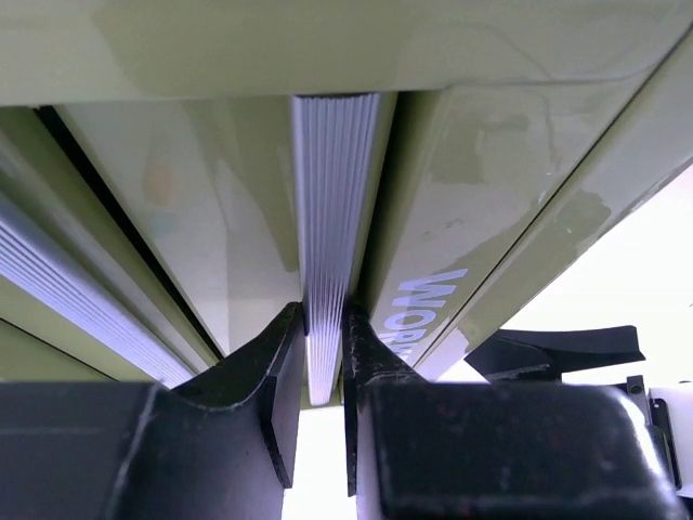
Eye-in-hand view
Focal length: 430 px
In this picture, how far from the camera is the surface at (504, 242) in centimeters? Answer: 10.1 cm
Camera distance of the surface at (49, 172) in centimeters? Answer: 7.7 cm
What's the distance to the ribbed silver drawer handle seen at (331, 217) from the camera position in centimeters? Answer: 9.1 cm
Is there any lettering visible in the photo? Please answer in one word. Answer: Yes
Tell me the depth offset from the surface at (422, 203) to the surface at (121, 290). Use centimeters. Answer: 3.0 cm
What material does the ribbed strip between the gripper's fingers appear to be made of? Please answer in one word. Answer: Metal
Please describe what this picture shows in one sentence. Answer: A dark two-fingered gripper is positioned around a ribbed silver strip on a glossy olive-green piece of furniture or equipment, with pale lettering visible to the right of the strip.
